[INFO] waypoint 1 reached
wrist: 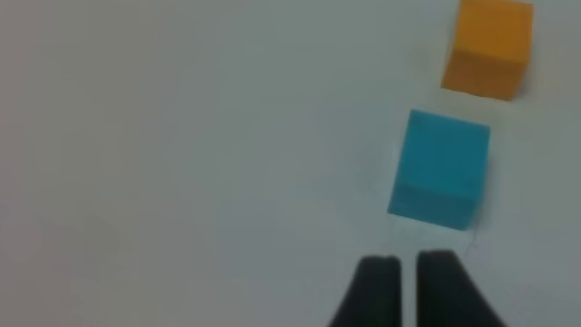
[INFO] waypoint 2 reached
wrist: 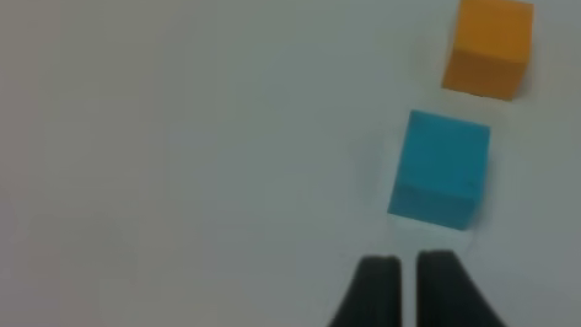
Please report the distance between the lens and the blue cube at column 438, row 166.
around 34.7 cm

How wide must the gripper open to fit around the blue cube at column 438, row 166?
around 4.0 cm

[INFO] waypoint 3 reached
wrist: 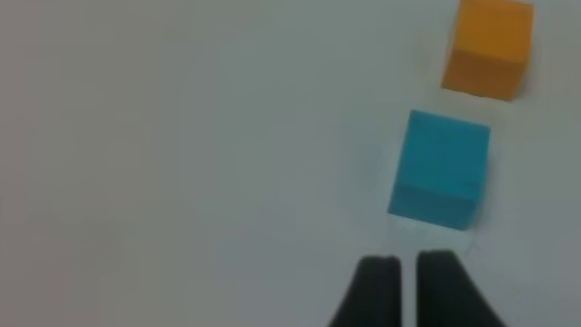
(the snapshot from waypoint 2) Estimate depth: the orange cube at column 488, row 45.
around 38.4 cm

